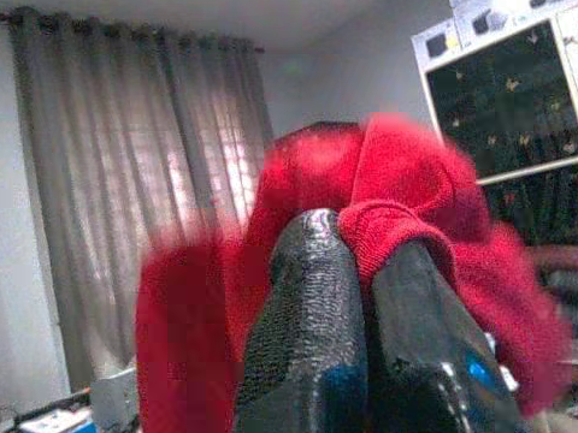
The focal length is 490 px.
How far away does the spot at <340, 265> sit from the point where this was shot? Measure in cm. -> The spot at <340, 265> sits about 7.1 centimetres away.
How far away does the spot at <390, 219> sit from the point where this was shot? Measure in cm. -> I'd estimate 7.9 centimetres.
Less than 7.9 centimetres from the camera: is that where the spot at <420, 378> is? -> Yes.
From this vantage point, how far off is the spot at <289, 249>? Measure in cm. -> Roughly 7.8 centimetres.
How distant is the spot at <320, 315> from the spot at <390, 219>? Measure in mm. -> Approximately 23 millimetres.
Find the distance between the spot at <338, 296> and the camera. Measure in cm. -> Roughly 6.6 centimetres from the viewpoint.
